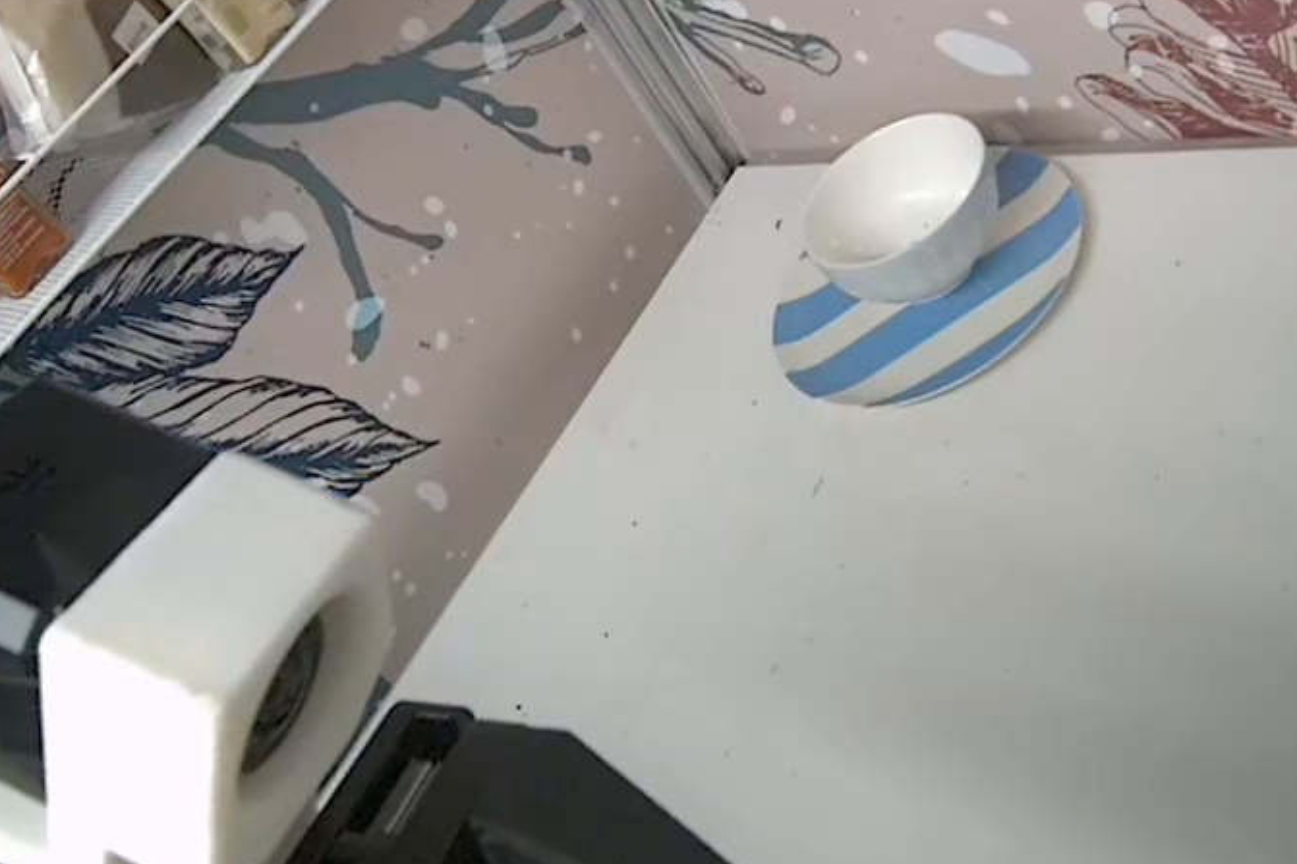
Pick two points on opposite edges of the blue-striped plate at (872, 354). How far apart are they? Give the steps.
Physical size ≈ 19.6 cm
Edges: (785, 372), (1084, 214)
Size in the image = √((1084 - 785)² + (372 - 214)²) = 338 px
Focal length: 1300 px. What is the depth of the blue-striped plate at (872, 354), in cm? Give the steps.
Depth = focal length · physical size / size in the image = 1300 · 19.6 / 338 = 75.4 cm
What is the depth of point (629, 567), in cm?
78.3
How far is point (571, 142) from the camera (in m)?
0.989
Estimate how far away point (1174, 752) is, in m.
0.530
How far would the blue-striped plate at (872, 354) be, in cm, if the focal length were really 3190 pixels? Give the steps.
Depth = focal length · physical size / size in the image = 3190 · 19.6 / 338 = 185.0 cm
